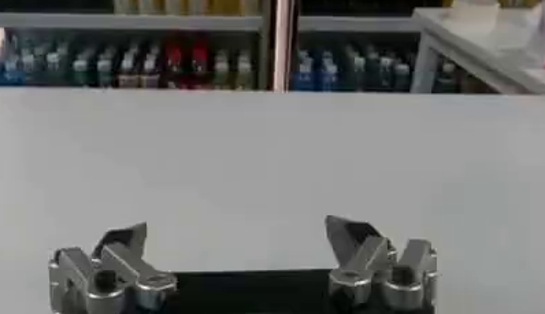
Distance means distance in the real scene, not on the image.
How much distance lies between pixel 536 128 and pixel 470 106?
8.0cm

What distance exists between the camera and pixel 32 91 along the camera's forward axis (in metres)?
0.574

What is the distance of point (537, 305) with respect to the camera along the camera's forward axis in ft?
1.046

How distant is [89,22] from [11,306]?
1.135 metres

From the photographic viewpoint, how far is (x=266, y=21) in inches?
49.21

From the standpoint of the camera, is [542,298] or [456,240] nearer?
[542,298]

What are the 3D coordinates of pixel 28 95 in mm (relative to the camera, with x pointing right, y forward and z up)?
(-323, 565, 81)

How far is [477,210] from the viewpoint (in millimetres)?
410

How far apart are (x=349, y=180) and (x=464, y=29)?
726 millimetres

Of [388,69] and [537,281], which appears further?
[388,69]

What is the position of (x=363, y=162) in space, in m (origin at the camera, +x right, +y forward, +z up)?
(0.090, 0.469, -0.005)

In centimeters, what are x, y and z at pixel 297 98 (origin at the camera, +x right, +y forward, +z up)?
(3.2, 60.5, 7.9)

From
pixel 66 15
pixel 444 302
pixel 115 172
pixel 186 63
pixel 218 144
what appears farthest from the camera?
pixel 186 63

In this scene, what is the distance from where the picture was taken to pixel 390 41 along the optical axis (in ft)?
5.104

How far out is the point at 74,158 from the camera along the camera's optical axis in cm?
43.6

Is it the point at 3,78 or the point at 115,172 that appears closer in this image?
the point at 115,172

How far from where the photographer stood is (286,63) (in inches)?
49.42

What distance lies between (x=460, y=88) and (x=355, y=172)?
3.785ft

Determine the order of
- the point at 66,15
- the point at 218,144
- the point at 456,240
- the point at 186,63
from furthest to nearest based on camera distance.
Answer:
the point at 186,63 → the point at 66,15 → the point at 218,144 → the point at 456,240

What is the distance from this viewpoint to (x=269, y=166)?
44.7 cm

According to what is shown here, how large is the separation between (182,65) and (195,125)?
893 mm

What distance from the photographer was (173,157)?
451mm

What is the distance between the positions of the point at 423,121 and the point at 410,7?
2.989 ft
